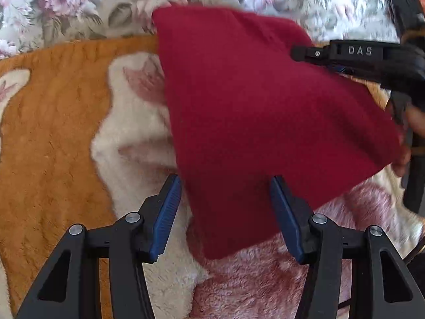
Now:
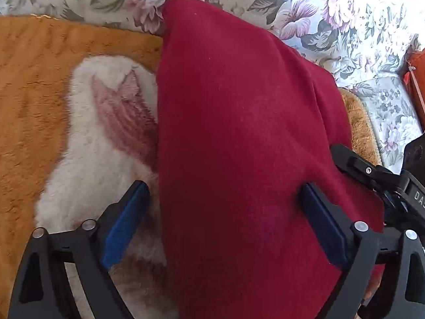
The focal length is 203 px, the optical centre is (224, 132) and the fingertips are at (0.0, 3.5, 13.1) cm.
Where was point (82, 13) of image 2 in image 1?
[104, 32]
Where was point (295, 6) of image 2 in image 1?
out of view
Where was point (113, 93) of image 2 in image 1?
[139, 73]
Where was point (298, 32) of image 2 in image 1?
[269, 3]
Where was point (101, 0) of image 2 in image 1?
[115, 21]
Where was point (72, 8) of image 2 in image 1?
[96, 31]
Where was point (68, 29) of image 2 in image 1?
[96, 45]
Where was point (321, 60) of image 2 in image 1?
[301, 19]
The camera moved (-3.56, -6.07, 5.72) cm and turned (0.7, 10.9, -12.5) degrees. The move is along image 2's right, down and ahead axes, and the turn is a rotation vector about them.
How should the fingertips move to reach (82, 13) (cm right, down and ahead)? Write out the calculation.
Same point in image 1: (104, 32)
Lens distortion: too large to triangulate
Estimated depth ≈ 13.9 cm
Right of the camera ≈ -14.3 cm
Down from the camera ≈ -12.0 cm
From the fingertips = (right, down, depth) - fingertips = (-14.3, -12.0, 13.9) - (0.0, 3.5, 13.1) = (-14.3, -15.5, 0.8) cm
Is that point where the fingertips would close? no
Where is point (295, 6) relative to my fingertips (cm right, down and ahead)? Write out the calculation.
Same point in image 1: out of view, so can't triangulate
Estimated depth ≈ 20.5 cm
Right of the camera ≈ 8.8 cm
Down from the camera ≈ -15.7 cm
From the fingertips = (right, down, depth) - fingertips = (8.8, -15.7, 20.5) - (0.0, 3.5, 13.1) = (8.8, -19.2, 7.4) cm
Is that point where the fingertips would close? no
